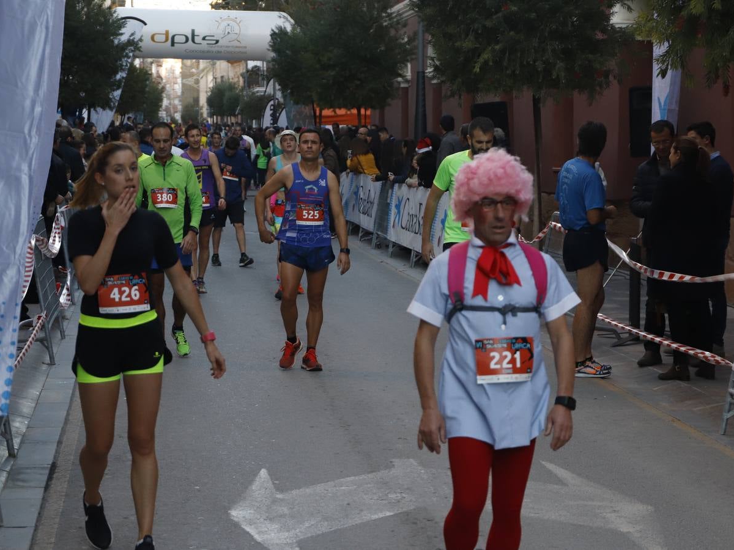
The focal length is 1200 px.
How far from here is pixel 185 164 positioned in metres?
9.93

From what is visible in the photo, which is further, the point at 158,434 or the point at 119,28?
the point at 119,28

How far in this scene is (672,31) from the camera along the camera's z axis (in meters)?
7.91

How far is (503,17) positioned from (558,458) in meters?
8.03

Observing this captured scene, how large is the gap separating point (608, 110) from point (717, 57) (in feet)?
35.8

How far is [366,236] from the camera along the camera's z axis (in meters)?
21.2

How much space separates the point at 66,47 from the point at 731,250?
23.5m

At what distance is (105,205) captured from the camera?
16.4 feet

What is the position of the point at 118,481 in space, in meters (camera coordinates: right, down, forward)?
(-1.31, 1.09, 6.38)

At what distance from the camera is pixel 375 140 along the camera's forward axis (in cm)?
2267

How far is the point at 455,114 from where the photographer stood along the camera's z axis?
29.3m

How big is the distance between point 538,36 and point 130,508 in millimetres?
9432

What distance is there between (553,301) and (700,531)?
201 cm

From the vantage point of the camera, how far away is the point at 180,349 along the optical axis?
9982mm

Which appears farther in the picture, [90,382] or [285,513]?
[285,513]

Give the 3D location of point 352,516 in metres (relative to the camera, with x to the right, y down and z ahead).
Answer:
(-0.07, 1.15, 5.72)

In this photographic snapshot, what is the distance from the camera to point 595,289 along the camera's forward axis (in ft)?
29.6

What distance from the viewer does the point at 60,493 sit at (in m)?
6.15

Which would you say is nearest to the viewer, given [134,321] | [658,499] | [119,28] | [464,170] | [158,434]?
[464,170]

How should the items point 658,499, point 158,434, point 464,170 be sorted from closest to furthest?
point 464,170 < point 658,499 < point 158,434

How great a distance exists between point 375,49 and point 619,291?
16694 millimetres

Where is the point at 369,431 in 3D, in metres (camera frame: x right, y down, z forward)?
(0.01, 0.97, 7.44)
